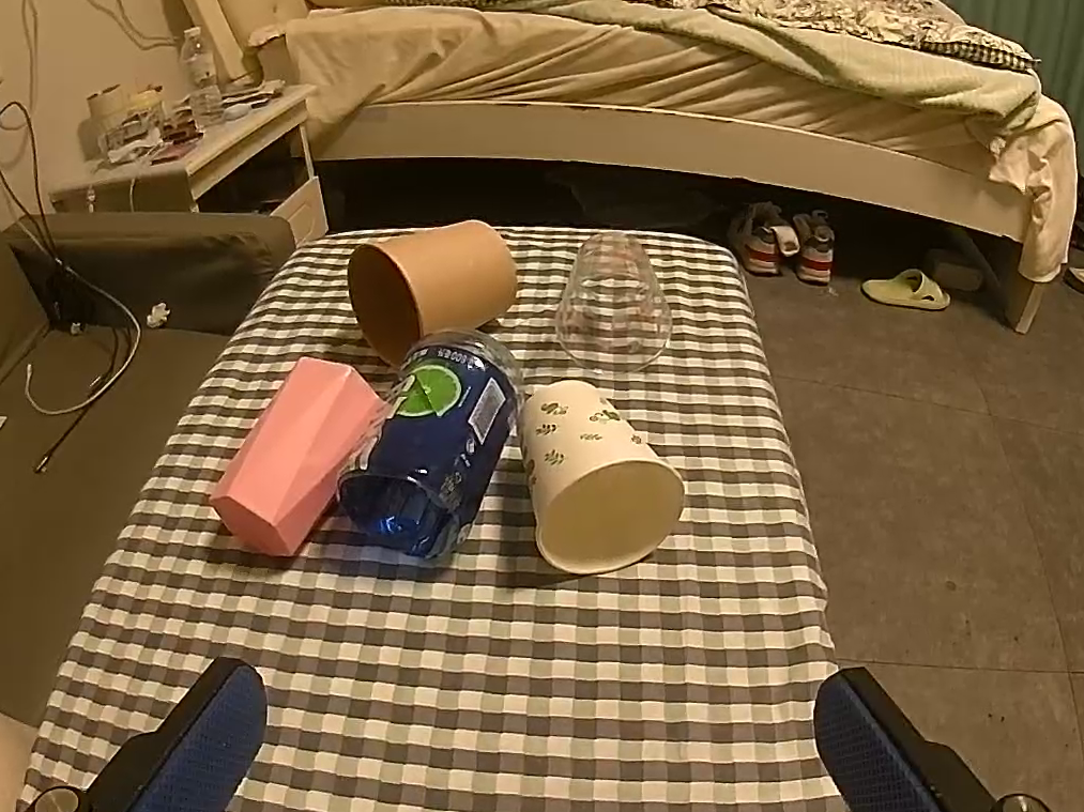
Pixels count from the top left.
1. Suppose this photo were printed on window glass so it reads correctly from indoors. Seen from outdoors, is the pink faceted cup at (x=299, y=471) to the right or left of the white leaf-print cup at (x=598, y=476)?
right
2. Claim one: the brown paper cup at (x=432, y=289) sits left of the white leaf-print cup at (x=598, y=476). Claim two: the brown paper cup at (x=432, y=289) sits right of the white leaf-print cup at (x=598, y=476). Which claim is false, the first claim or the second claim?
the second claim
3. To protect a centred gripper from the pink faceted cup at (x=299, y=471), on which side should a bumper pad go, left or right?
left
